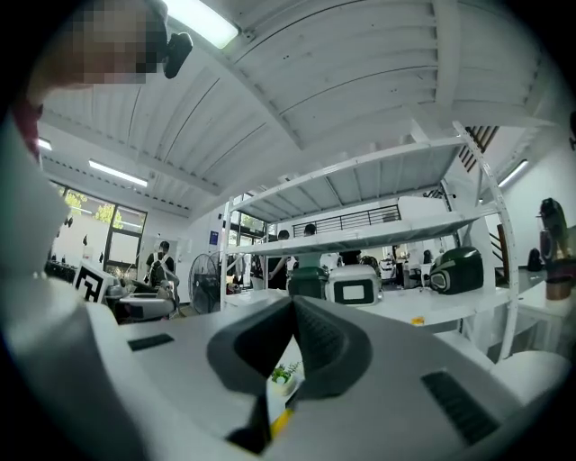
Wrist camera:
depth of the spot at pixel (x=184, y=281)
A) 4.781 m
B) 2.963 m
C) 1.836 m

B)

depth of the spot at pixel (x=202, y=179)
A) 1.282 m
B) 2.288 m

B)

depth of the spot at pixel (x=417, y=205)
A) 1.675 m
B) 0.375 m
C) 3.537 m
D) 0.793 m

C)

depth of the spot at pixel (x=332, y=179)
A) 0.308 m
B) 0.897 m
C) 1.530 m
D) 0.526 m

B)

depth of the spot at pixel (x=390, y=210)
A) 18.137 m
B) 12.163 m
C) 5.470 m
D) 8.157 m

C)

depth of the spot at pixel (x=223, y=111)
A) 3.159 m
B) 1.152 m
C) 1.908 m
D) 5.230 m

B)

